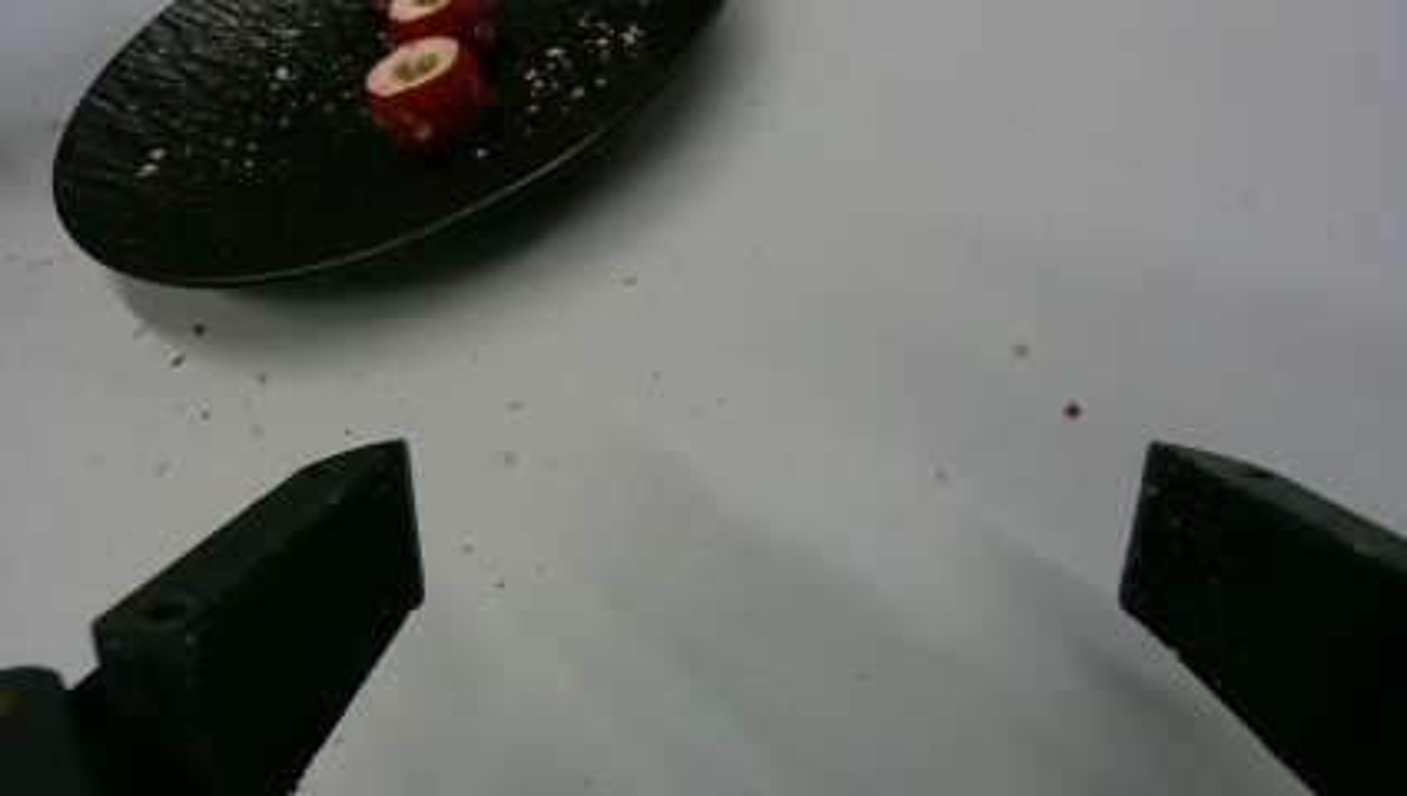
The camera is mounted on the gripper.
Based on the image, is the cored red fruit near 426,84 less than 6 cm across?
yes

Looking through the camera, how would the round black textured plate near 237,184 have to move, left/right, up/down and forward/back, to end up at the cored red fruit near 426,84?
6.3 cm right, 1.7 cm up, 2.4 cm back

